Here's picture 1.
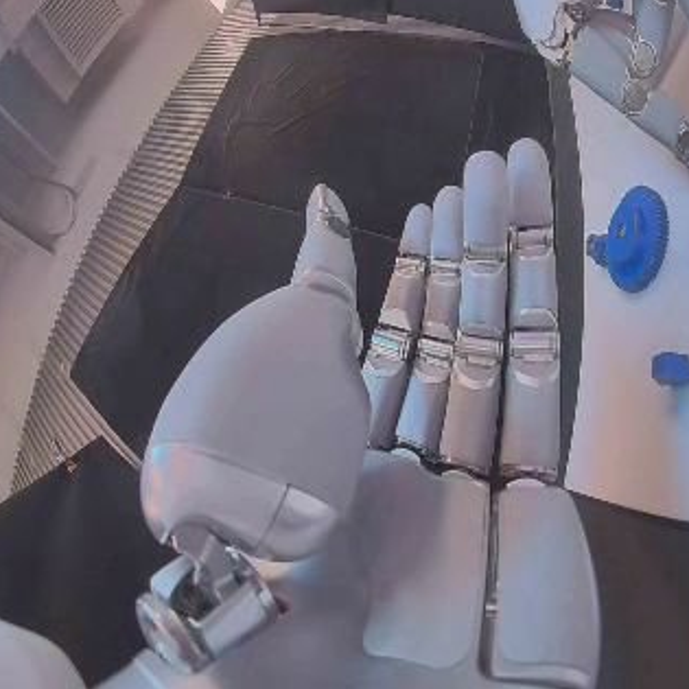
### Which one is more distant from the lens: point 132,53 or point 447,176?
Point 132,53.

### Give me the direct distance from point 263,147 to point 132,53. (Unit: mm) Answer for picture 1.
That's roughly 1761 millimetres.

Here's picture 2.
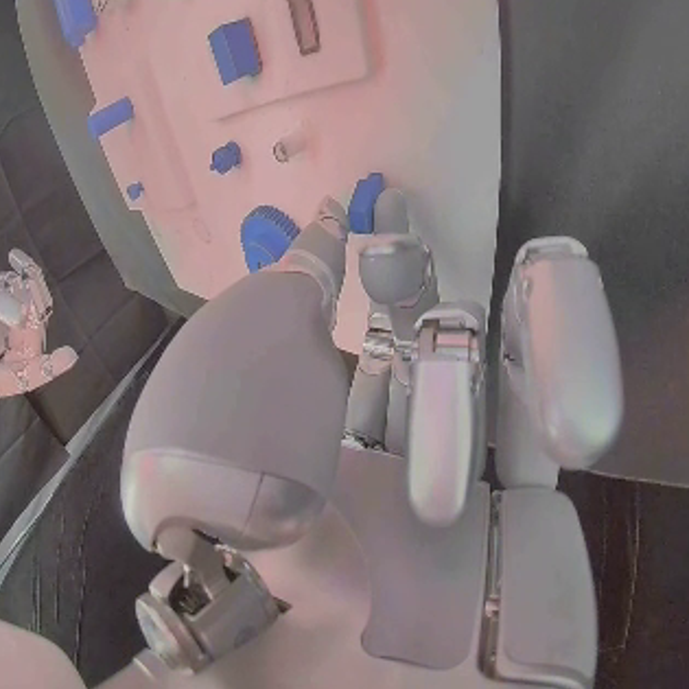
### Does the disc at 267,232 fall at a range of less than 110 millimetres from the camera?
No

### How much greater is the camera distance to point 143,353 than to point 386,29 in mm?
Point 143,353 is 1048 millimetres farther back.

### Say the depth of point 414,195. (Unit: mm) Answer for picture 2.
It's 129 millimetres away.

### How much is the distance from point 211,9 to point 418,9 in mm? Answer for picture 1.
My estimate is 1483 millimetres.

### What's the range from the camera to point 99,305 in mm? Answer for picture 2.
That's 929 millimetres.

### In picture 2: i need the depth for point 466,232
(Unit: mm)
Estimated at 127 millimetres.

